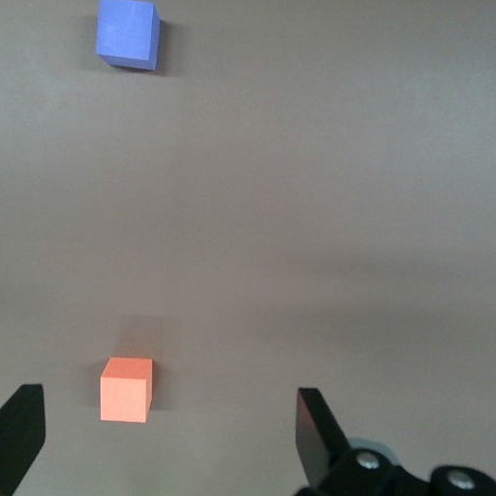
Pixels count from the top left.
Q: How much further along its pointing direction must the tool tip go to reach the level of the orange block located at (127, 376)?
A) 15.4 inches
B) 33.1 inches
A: A) 15.4 inches
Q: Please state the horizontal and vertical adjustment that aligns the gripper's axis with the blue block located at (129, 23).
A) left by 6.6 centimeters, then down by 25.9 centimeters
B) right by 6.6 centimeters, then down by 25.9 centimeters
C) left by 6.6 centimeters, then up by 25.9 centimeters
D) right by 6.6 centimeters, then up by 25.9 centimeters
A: C) left by 6.6 centimeters, then up by 25.9 centimeters
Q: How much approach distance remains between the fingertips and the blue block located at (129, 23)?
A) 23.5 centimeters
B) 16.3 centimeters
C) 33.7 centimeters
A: C) 33.7 centimeters
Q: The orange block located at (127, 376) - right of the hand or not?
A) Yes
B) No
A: B) No
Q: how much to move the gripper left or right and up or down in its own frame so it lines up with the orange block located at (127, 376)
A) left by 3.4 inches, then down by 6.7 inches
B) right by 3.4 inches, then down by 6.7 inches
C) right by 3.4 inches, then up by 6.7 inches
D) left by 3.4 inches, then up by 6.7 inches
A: A) left by 3.4 inches, then down by 6.7 inches
